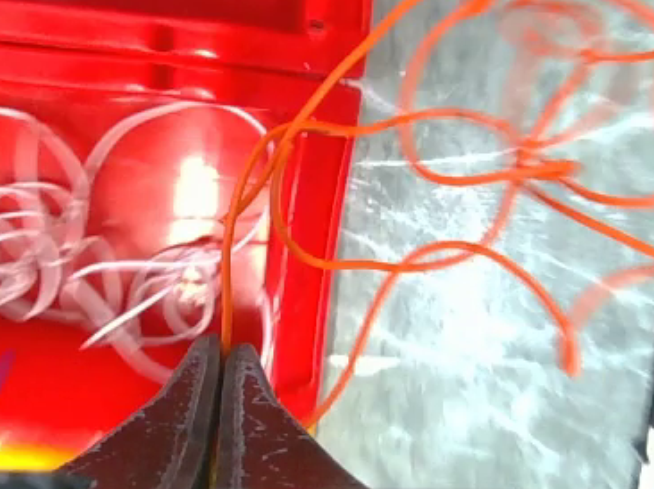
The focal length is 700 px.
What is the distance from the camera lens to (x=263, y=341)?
232 millimetres

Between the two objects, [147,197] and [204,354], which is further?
[147,197]

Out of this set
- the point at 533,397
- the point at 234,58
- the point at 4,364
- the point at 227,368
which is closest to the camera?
the point at 227,368

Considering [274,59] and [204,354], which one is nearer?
[204,354]

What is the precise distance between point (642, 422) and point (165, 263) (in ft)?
0.662

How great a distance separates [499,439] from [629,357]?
0.060 metres

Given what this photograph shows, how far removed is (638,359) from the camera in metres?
0.286

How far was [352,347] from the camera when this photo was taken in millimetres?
282

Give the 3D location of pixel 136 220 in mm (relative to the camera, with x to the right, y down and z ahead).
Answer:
(-73, -9, 265)

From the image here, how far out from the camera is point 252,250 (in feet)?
0.787

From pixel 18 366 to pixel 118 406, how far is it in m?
0.042

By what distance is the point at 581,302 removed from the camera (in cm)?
28.0

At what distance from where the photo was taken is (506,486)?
11.71 inches

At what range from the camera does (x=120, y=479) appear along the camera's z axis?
7.4 centimetres

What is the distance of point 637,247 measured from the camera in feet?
0.904

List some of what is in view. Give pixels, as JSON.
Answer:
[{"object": "white cable", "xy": [54, 243]}, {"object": "orange cable", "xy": [528, 170]}]

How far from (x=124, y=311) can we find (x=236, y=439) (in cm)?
18.4

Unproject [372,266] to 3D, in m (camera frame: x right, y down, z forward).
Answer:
(0.017, 0.009, 0.275)
